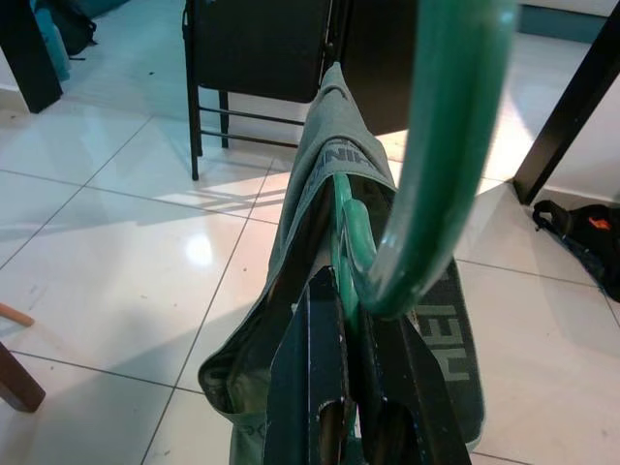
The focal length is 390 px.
So how far away from us is the surface at (93,173) in this picture?

Roughly 122.5 centimeters.

The surface at (419,287): more than 5 centimeters from the lens or not? True or false?

True

From the surface at (174,383), how far is the surface at (247,73)?

approx 77.2 centimeters

